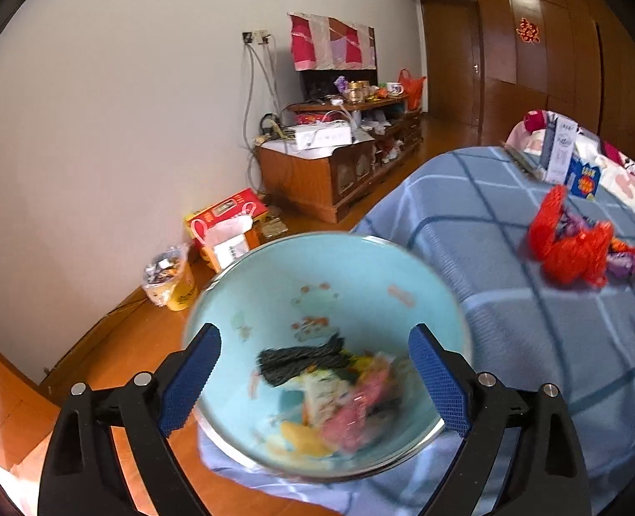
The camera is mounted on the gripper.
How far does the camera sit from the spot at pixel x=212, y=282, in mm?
That's 227 millimetres.
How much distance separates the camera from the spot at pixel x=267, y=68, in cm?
Looks like 114.4 centimetres.
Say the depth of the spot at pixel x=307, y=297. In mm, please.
Close to 317 millimetres.
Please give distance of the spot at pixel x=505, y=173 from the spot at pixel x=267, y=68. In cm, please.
That's roughly 136.1 centimetres.
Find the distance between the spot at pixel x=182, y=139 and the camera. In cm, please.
Maybe 98.5 centimetres.
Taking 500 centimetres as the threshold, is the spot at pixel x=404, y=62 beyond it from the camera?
No.
